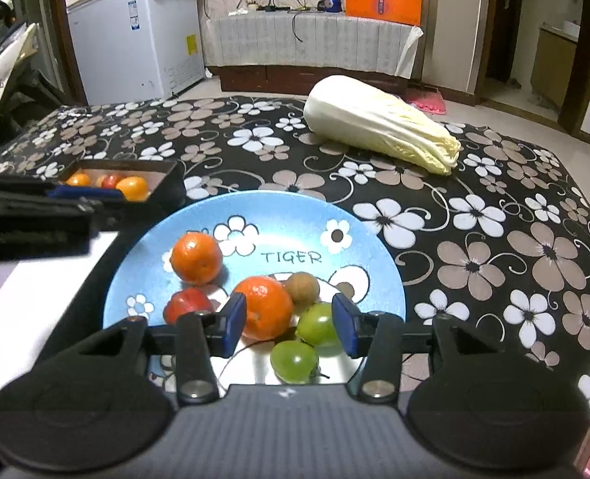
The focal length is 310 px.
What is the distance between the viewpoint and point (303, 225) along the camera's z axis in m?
0.26

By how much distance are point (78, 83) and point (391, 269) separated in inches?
98.93

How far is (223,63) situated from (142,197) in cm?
173.2

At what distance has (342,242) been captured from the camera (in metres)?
0.24

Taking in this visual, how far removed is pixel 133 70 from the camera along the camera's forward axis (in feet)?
5.09

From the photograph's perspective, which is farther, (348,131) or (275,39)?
(275,39)

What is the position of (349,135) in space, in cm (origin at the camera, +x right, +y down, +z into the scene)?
(6.7, -12.6, 35.8)

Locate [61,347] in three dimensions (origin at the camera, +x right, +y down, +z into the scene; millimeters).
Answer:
(-160, 77, 159)

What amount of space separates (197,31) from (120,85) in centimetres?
67.2

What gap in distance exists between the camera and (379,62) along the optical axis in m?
1.42

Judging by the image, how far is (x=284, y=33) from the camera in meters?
1.42

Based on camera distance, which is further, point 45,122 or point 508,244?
point 45,122

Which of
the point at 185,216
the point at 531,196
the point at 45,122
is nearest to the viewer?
the point at 185,216

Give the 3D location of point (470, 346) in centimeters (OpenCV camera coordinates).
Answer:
(4.8, 3.0, 7.1)

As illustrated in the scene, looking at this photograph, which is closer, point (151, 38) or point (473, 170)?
point (473, 170)

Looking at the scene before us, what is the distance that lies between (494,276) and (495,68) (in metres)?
3.25

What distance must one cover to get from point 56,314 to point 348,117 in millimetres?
371

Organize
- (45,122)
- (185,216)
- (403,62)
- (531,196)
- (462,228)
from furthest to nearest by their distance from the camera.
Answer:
(403,62) > (45,122) > (531,196) > (462,228) > (185,216)

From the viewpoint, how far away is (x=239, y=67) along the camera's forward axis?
5.421 ft

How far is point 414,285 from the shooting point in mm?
236

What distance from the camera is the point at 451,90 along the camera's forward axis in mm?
1708

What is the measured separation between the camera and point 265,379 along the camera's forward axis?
0.592ft

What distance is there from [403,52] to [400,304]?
1.61m
